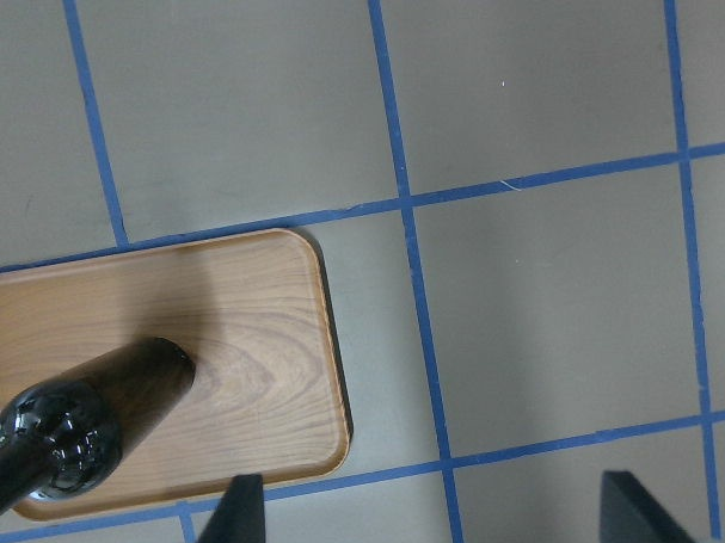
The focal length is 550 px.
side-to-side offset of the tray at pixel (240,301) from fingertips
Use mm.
138 mm to the left.
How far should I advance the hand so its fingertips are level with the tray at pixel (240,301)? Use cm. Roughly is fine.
32 cm.
